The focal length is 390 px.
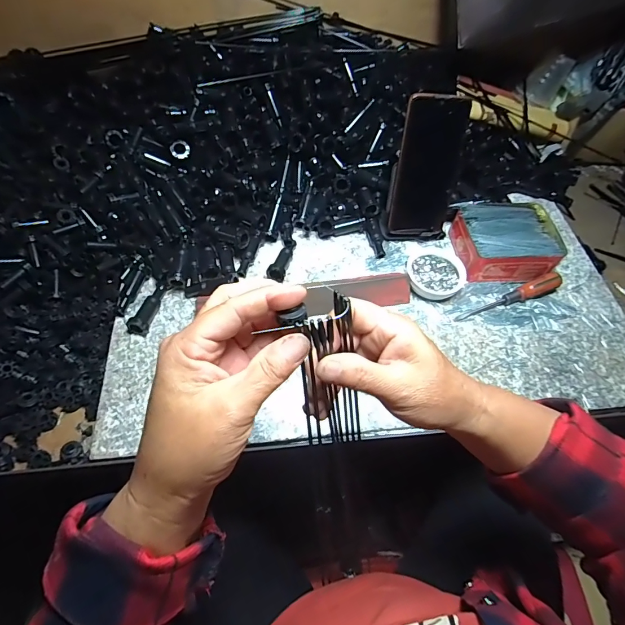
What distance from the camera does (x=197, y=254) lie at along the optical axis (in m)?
0.509

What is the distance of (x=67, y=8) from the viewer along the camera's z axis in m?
0.575

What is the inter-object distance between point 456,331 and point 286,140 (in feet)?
1.144

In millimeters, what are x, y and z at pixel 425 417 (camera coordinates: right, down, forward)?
(74, 69, 257)

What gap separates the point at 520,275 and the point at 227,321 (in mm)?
447

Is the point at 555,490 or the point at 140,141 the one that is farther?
the point at 140,141

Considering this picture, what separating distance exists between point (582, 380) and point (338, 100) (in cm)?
49.1

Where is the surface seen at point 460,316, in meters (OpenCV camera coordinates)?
(0.186, 0.005, 0.492)

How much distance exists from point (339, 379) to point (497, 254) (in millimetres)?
360

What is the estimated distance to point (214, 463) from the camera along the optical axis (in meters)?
0.194

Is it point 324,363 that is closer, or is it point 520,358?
point 324,363

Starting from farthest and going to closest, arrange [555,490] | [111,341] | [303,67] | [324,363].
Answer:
[303,67] → [111,341] → [555,490] → [324,363]

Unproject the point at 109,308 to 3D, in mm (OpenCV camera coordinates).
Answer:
(-243, -4, 467)

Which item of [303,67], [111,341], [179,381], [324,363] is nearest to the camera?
[179,381]

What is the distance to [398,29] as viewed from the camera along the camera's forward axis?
63.4 centimetres

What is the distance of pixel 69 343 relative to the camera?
1.471 feet

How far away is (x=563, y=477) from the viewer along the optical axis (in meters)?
0.283

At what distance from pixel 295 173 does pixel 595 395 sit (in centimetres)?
47.4

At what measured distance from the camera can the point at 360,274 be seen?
0.524 m

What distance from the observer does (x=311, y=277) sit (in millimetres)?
518

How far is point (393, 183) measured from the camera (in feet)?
1.676

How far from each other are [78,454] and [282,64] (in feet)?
1.962

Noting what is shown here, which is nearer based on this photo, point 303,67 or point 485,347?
point 485,347
